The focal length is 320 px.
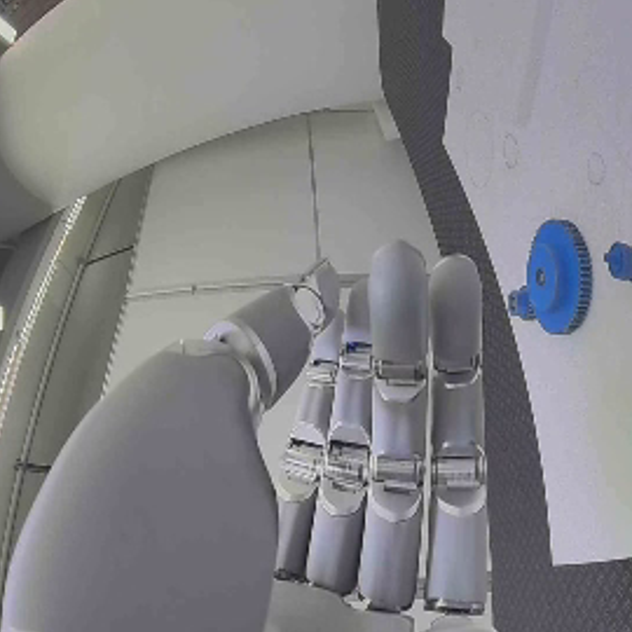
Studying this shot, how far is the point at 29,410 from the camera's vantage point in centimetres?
114.4

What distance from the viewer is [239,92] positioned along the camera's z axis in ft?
4.195

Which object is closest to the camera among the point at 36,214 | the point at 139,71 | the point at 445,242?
the point at 445,242

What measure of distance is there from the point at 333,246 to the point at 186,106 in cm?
81.5

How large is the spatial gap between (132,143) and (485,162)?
4.997ft

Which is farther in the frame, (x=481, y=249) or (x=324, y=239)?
(x=324, y=239)

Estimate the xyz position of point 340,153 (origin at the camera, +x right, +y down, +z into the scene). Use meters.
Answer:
(0.129, -0.607, 1.467)

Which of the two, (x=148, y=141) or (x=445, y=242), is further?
(x=148, y=141)

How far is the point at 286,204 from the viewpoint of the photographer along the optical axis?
1.345 metres

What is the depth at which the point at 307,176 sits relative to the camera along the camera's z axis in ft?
4.626

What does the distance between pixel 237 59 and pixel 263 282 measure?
29.58 inches

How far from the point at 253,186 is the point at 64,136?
91.4cm

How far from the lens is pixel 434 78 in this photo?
383 millimetres

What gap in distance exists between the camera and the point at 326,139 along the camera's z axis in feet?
4.994

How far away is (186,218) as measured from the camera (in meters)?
1.374

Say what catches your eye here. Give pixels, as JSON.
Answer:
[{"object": "gear", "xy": [560, 275]}]

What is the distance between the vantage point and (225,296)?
117.0cm

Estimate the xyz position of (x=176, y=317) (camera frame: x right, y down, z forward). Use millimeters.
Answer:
(-526, -8, 1144)
